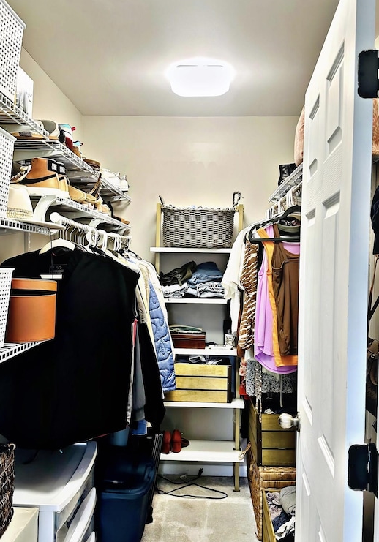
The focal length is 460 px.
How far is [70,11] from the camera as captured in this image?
204 centimetres

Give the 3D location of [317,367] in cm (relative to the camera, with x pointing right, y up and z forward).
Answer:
(32, -24, 117)

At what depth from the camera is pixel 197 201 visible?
3.57 metres

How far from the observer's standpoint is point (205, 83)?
2630mm

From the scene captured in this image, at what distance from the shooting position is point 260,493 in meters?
2.48

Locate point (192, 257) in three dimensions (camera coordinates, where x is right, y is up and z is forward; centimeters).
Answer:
(2, 11, 359)

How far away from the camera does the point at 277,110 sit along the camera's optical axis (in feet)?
10.9

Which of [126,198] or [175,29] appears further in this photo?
[126,198]

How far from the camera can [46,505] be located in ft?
4.98

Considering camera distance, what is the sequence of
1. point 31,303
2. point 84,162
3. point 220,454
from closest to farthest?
1. point 31,303
2. point 84,162
3. point 220,454

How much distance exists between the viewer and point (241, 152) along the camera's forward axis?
3534 millimetres

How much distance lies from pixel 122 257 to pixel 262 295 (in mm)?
937

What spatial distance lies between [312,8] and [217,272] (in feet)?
6.08

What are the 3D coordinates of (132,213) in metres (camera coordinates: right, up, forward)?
(-0.45, 0.45, 3.61)

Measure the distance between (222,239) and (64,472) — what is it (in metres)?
1.96

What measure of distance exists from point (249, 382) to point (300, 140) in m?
1.33

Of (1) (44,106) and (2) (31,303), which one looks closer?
(2) (31,303)

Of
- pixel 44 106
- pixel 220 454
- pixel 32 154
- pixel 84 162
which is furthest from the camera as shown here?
pixel 220 454

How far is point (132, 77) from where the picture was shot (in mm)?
2785

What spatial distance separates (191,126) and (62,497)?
276cm

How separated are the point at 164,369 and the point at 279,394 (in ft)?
2.23

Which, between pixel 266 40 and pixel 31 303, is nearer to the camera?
pixel 31 303

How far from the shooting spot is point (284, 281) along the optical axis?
2.13m
